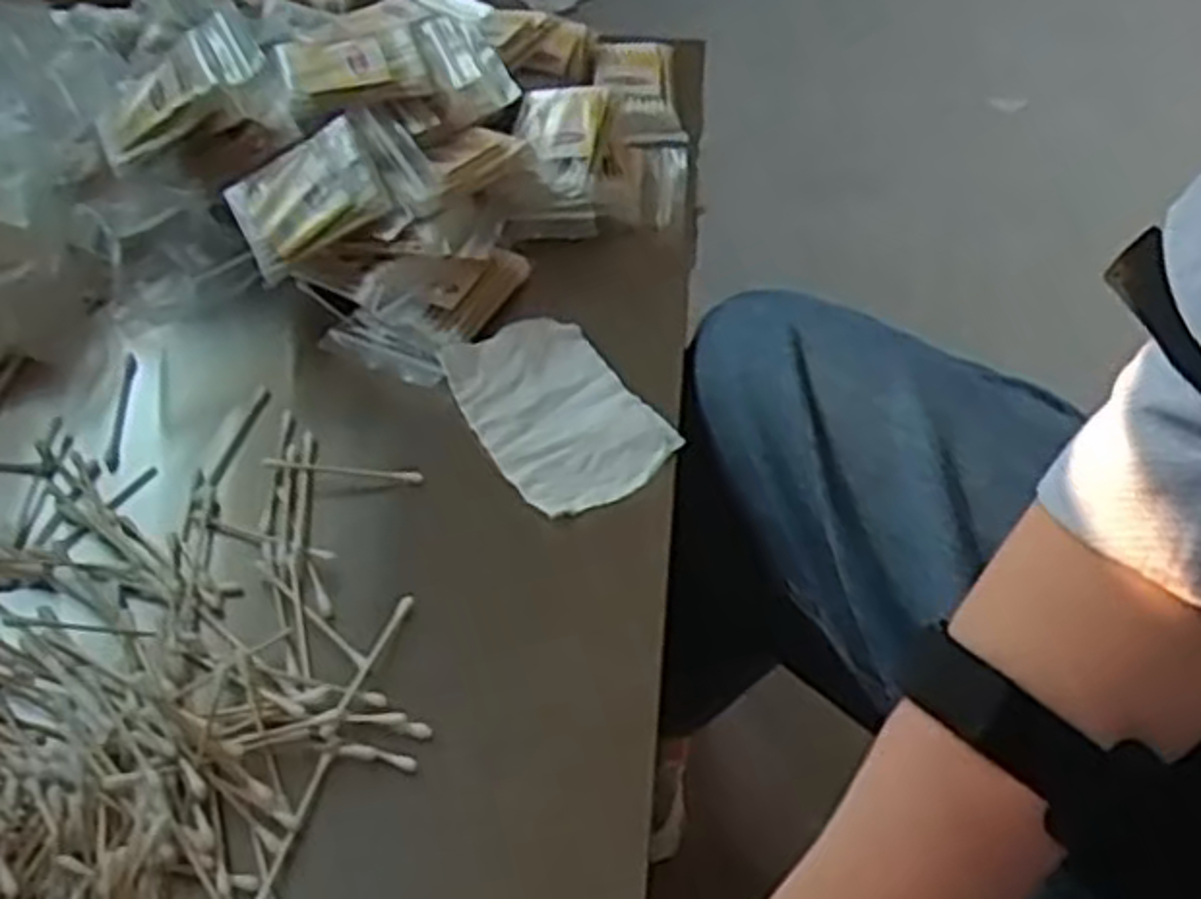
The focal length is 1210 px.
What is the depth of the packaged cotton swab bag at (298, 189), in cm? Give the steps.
Edges: (244, 239), (374, 161)
True size ≈ 7.5 cm
Size in the image = √((374 - 244)² + (239 - 161)²) = 152 px
Distance from the camera = focal length × true size / size in the image = 1210 × 7.5 / 152 = 59.7 cm
